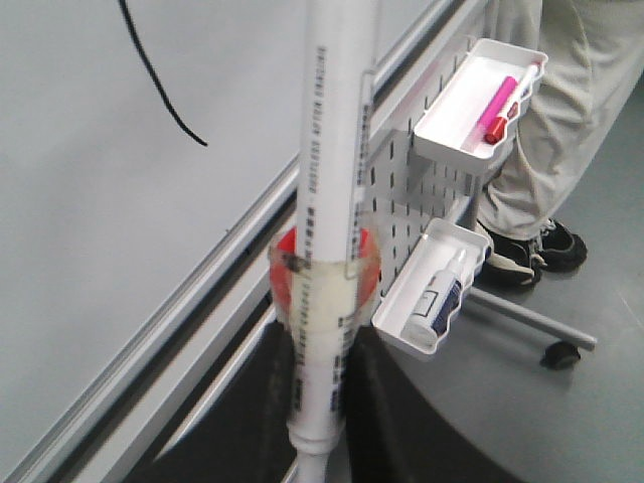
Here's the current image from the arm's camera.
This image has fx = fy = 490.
1. distance camera the bottle at (444, 291)
[cm]
The camera is 63.0 cm from the bottle at (444, 291).
2. Ranking the pen at (328, 231) and the pink marker at (497, 101) by distance from the camera, which comes out farther?
The pink marker sits farther back.
3. whether the spot at pixel (596, 396) is farther from the viewer than the spot at pixel (112, 127)
Reply YES or NO.
YES
4. How far does the spot at pixel (316, 65) lie from the point of view of this shot? [cm]
It's 9.5 cm away.
5. what depth is the spot at pixel (327, 266) at
[cm]
The depth is 10.5 cm.
6. Estimate depth: the spot at pixel (258, 418). [cm]
7.6 cm.
